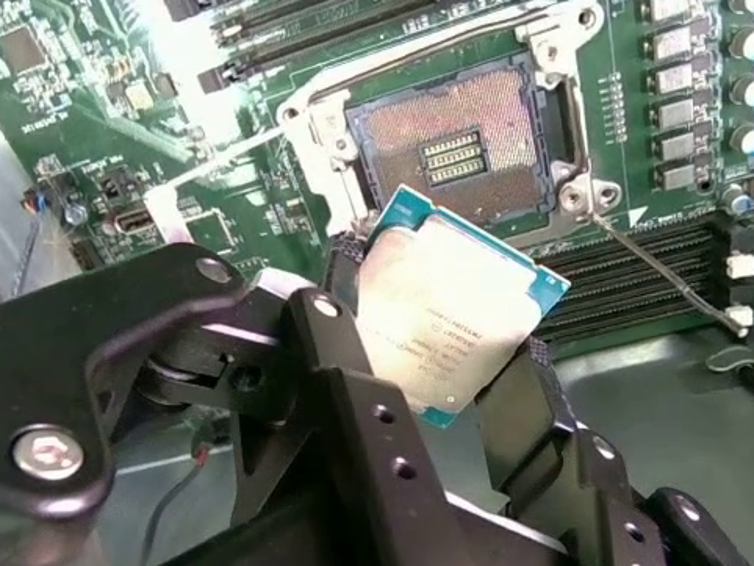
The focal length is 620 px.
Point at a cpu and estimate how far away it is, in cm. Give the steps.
Pixel: (451, 327)
Opposite edges: (360, 267), (510, 357)
Span in the image = sqrt((510 - 360)**2 + (357 - 267)**2) = 175 px
Physical span ~ 4.3 cm
Depth = focal length * physical span / span in the image = 620 * 4.3 / 175 = 15.2 cm
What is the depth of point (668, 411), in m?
0.216
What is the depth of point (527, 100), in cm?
19.3
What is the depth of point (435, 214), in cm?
13.9
